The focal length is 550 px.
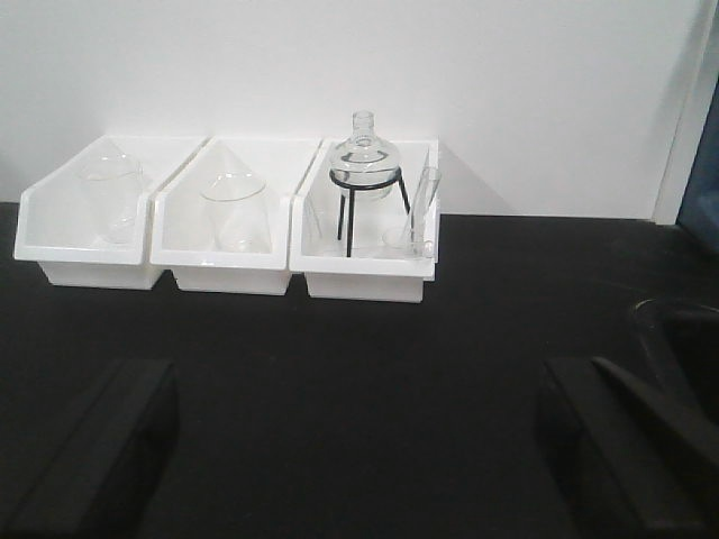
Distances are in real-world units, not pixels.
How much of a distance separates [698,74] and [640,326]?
30.3cm

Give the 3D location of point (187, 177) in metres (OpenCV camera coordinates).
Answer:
(-0.204, -0.089, 0.665)

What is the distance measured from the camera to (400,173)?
1.991 ft

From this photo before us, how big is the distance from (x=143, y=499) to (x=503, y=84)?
67.4cm

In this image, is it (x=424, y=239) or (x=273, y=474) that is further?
(x=424, y=239)

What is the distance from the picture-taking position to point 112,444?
8.4cm

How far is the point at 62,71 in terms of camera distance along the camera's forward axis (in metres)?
0.748

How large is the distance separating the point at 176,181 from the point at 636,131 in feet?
1.840

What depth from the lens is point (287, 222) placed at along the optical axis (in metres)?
0.591

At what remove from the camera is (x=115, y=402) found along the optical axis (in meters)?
0.094

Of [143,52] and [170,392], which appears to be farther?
[143,52]

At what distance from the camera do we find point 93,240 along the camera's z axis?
727 mm

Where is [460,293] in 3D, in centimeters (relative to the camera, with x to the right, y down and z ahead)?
(11.5, 4.7, 62.7)

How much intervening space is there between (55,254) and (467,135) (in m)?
0.512

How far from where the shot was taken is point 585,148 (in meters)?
0.712

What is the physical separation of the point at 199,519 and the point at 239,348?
0.181m

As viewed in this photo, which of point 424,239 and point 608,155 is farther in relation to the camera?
point 608,155

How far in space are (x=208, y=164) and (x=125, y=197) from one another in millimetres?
136

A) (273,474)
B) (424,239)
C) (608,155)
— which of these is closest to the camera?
(273,474)

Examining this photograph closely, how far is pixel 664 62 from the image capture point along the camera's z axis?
2.120 ft

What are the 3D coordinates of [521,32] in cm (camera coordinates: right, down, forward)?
(19.0, -25.7, 64.9)

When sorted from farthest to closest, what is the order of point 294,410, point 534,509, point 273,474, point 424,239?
point 424,239 > point 294,410 > point 273,474 > point 534,509

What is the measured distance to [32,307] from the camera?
638 millimetres
